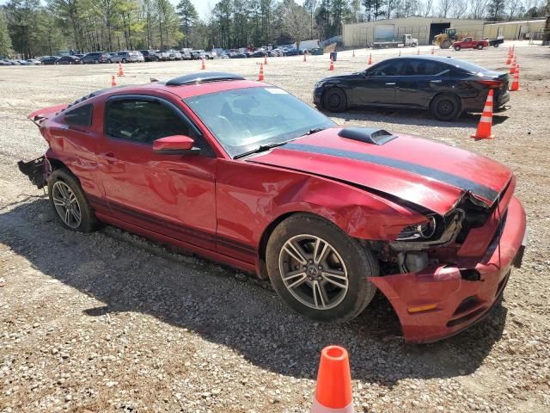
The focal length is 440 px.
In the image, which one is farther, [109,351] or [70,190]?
[70,190]

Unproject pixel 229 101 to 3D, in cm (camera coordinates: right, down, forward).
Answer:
(-40, -92, 392)

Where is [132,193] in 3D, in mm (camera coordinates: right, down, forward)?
(-1310, -123, 4086)

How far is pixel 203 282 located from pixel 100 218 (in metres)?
1.65

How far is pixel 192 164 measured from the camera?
3.48 metres

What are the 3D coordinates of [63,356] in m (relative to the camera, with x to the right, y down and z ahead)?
(-1.40, 0.99, 2.94)

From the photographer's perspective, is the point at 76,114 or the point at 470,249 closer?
the point at 470,249

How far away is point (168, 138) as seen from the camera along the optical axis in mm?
3439

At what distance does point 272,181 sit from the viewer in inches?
122

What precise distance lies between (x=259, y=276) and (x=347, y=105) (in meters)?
8.96

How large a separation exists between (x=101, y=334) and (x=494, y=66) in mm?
24796

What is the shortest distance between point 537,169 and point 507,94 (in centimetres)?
445

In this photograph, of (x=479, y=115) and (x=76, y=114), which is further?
(x=479, y=115)

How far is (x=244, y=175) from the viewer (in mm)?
3223

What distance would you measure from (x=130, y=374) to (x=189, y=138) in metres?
1.76

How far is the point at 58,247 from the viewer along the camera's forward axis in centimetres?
461

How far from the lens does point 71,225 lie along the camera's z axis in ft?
16.2

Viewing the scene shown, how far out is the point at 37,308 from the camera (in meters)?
3.52

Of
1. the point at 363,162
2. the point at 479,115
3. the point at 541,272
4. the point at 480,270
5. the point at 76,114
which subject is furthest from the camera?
the point at 479,115

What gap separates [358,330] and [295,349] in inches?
18.6

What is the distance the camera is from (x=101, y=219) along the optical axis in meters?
4.70

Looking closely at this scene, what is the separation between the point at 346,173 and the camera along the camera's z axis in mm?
2961

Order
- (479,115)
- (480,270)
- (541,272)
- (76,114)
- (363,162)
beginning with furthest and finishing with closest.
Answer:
(479,115) > (76,114) > (541,272) > (363,162) > (480,270)
